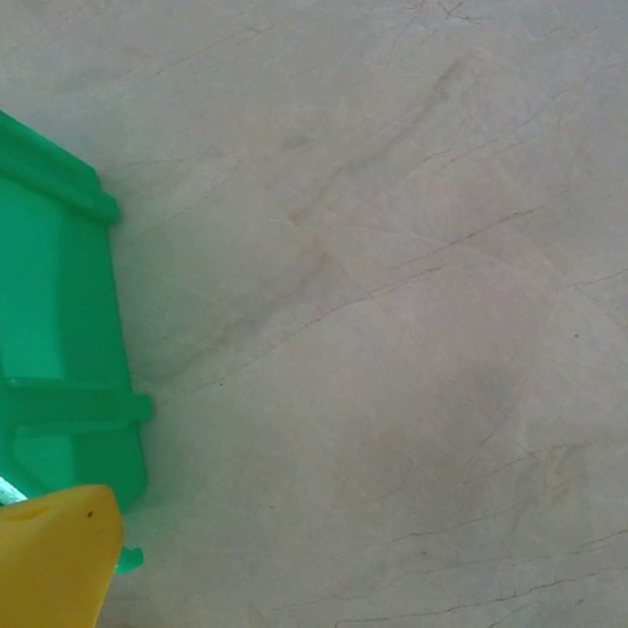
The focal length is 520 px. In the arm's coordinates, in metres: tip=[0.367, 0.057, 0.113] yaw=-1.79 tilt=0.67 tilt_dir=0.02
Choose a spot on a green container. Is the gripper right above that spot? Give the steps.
Green container: at (32, 327)
Where the gripper would land: (422, 462)
Gap right in the image ≈ -0.123 m
Gap up in the image ≈ 0.046 m
Image right, in the arm's axes = (cos(yaw), sin(yaw)) = (cos(-1.79), sin(-1.79)) = (-0.217, -0.976)
Image up, in the arm's axes = (-sin(yaw), cos(yaw)) = (0.976, -0.217)
Move = gap right × image right + gap up × image up = -0.123 × (-0.217, -0.976) + 0.046 × (0.976, -0.217) = (0.072, 0.110) m
New position = tip + move = (0.367, 0.057) + (0.072, 0.110) = (0.439, 0.167) m
Length of the move = √(0.072² + 0.110²) = 0.131 m
Lined up (within 0.02 m)? 0.131 ≥ 0.02, so no
